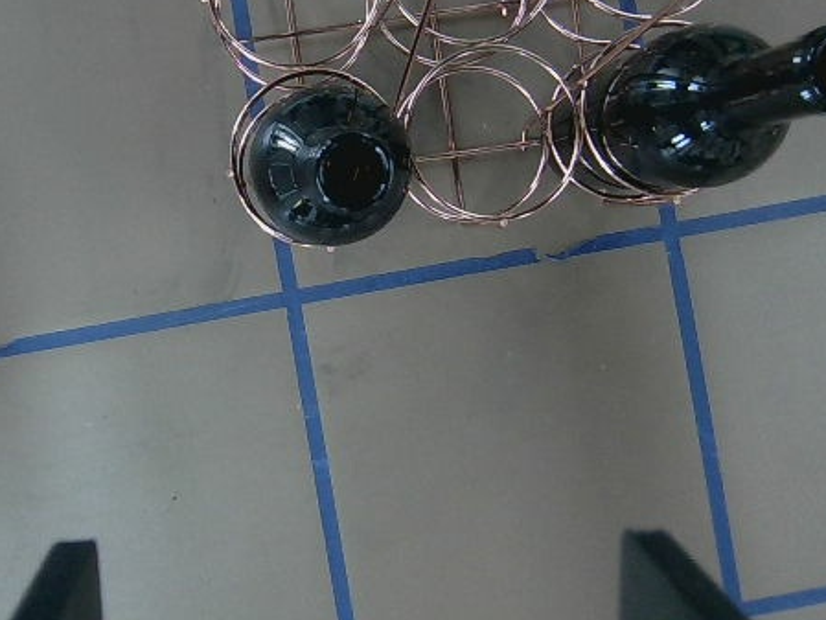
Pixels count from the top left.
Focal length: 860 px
Work out how far the basket located at column 471, row 39 is from the camera's viewpoint. [centimetres]
Answer: Depth: 53.2 centimeters.
What lateral correction lines the TCP up with the basket located at column 471, row 39 in centimetres?
Answer: Best guess: 9.9 centimeters right.
